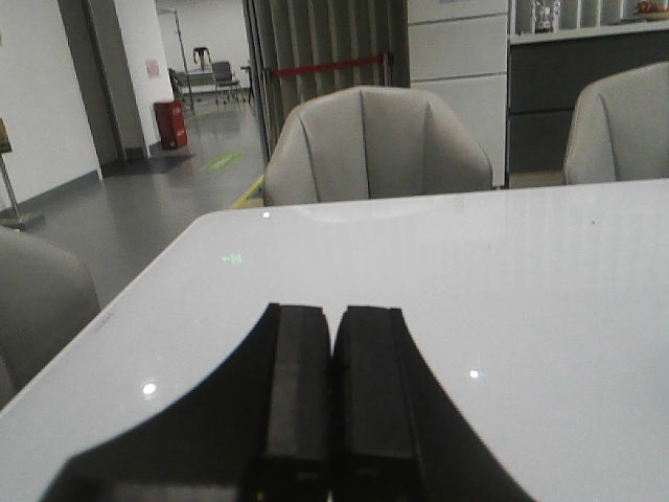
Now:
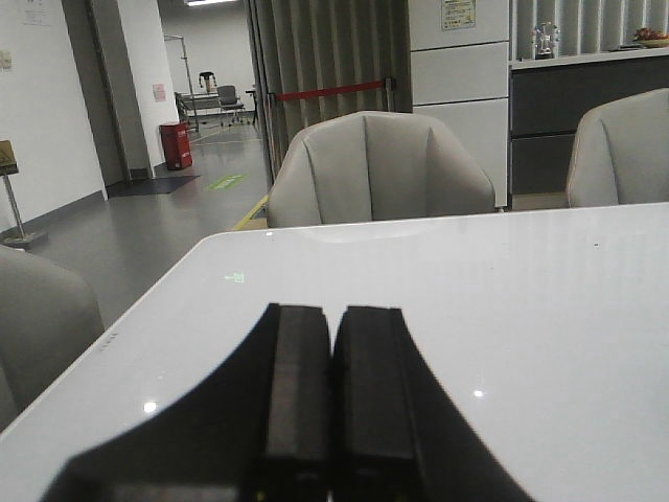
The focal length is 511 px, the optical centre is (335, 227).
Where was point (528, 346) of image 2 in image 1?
[524, 325]
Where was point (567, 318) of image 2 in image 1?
[563, 296]
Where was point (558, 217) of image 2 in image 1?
[556, 194]
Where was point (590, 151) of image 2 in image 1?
[588, 127]
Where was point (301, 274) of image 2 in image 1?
[297, 254]
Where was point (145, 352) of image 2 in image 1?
[141, 333]
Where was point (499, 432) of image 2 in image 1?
[494, 411]
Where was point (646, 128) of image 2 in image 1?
[646, 103]
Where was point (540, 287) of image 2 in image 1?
[537, 265]
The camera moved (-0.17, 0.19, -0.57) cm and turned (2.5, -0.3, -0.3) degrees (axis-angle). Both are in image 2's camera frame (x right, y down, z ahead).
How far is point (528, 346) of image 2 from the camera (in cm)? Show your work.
Same point in image 1: (524, 325)
Lens distortion: small
Corrected for the turn = (524, 325) rotated by (-2.5, 0.3, 0.3) degrees = (528, 350)
Parallax in y = 350 - 346 = 4 px, too small to triangulate
Depth by eye ≈ 48.7 cm
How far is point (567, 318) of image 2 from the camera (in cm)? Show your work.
Same point in image 1: (563, 296)
Lens distortion: small
Corrected for the turn = (563, 296) rotated by (-2.5, 0.3, 0.3) degrees = (567, 320)
Parallax in y = 320 - 318 = 2 px, too small to triangulate
Depth by eye ≈ 53.1 cm
